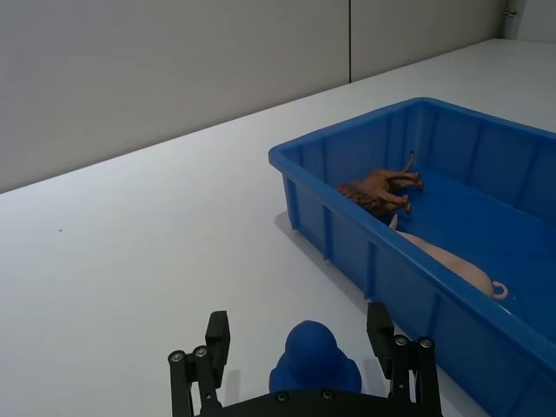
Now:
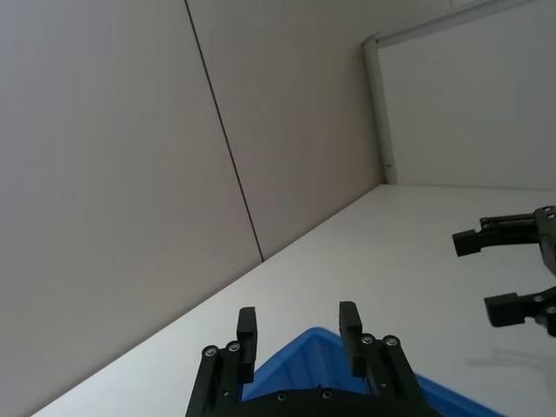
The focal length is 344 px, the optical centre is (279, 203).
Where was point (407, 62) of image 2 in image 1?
out of view
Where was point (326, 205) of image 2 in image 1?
[428, 43]
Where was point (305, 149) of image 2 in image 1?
out of view
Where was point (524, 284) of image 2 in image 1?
out of view
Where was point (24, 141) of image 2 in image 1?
out of view
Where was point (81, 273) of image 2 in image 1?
[186, 27]
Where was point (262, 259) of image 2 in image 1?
[350, 80]
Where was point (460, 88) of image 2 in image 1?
out of view
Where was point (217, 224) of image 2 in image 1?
[317, 24]
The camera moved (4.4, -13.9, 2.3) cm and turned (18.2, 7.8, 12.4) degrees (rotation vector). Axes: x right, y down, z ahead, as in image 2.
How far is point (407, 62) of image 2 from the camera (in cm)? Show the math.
Match in image 1: out of view, so can't triangulate
Depth ≈ 71.2 cm
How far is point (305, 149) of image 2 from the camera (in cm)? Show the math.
Match in image 1: out of view, so can't triangulate
Depth ≈ 70.9 cm
